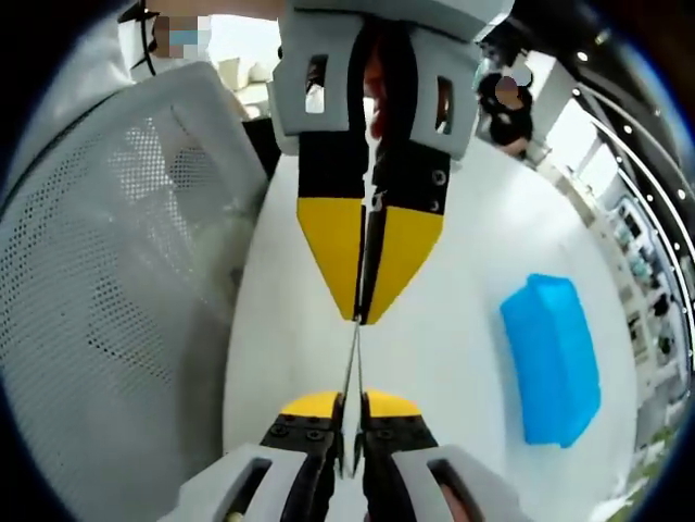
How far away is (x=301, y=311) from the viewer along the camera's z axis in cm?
16.1

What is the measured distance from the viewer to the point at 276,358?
0.459ft

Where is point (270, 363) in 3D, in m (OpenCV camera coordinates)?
(-0.052, 0.056, 0.137)

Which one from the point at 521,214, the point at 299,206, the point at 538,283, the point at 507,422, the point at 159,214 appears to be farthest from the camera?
the point at 521,214

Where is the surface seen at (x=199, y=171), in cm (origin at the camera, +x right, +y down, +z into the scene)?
(-12.3, -8.7, 14.2)

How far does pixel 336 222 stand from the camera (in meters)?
0.071

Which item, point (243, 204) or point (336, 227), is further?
point (243, 204)

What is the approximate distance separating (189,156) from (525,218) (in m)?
0.517

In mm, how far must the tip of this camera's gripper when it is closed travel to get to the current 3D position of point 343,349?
32

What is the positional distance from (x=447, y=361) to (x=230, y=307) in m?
0.181

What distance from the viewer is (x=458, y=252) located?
232 mm

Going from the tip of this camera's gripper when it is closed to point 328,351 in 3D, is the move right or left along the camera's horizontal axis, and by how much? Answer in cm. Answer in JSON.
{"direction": "left", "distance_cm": 1.9}

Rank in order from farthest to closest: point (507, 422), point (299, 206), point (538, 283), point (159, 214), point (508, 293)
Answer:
point (508, 293), point (538, 283), point (507, 422), point (159, 214), point (299, 206)

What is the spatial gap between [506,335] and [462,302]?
0.065 meters

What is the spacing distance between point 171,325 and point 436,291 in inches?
8.52

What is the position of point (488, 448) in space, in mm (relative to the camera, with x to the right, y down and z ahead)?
(117, 145, 128)

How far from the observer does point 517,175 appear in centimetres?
48.8

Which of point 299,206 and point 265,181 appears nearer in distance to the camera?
point 299,206

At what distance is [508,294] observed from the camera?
0.221m

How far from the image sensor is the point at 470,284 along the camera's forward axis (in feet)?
0.697

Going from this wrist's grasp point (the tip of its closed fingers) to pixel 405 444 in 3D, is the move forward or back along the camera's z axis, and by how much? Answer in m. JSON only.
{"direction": "back", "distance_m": 0.066}

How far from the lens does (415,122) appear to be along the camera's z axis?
0.062 meters

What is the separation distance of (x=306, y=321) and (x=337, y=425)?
92 mm

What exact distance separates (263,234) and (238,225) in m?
0.032

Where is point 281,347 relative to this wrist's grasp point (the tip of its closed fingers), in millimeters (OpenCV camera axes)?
(-50, -15, 19)

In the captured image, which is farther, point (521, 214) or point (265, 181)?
point (521, 214)

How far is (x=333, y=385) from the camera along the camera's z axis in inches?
5.48
